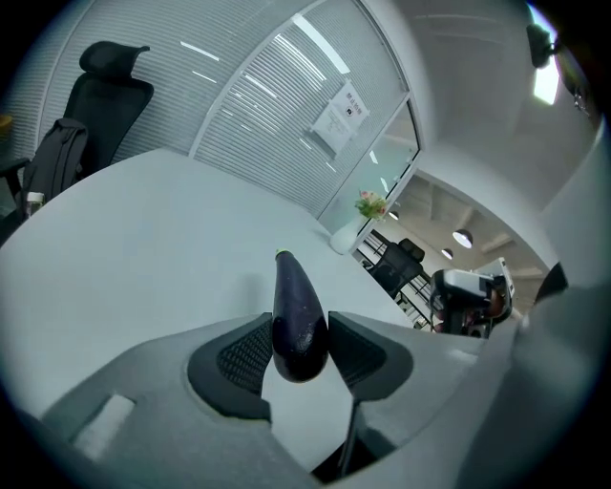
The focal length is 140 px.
The camera sees the eggplant at [297, 310] at a depth of 0.107 metres.
The camera sees the spot at [271, 365] at a depth of 0.139 metres.
The camera sees the spot at [395, 287] at a depth of 1.520 metres.
The camera sees the spot at [344, 211] at a depth of 1.556 metres.
The camera sees the spot at [373, 206] at a depth of 0.556 metres.
The camera sees the spot at [366, 200] at a depth of 0.568 metres.
Depth-wise, of the spot at [221, 175] and the spot at [383, 145], the nearer is the spot at [221, 175].
The vector from the eggplant at [297, 310] to the spot at [221, 175] has a length of 0.798 metres.
